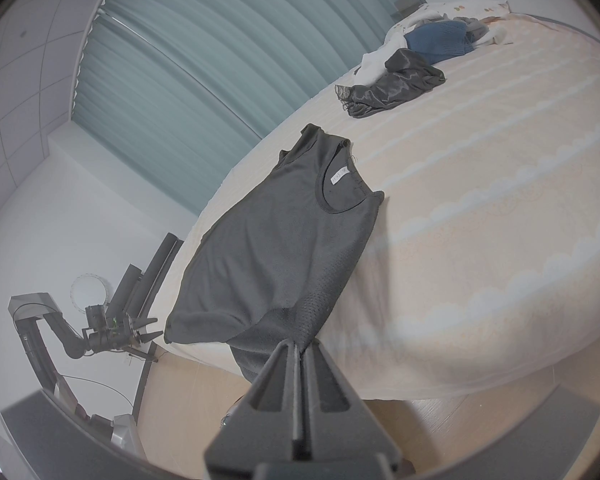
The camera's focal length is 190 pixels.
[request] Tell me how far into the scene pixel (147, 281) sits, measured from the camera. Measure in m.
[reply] 1.758 metres.
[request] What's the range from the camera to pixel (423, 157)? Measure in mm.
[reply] 180 millimetres.
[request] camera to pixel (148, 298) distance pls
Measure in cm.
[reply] 172.3 centimetres.
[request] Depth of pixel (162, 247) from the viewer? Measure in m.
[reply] 2.011 metres.
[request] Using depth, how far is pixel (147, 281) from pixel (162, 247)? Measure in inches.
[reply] 18.2 inches.
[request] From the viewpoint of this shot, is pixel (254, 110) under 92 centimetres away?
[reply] No.
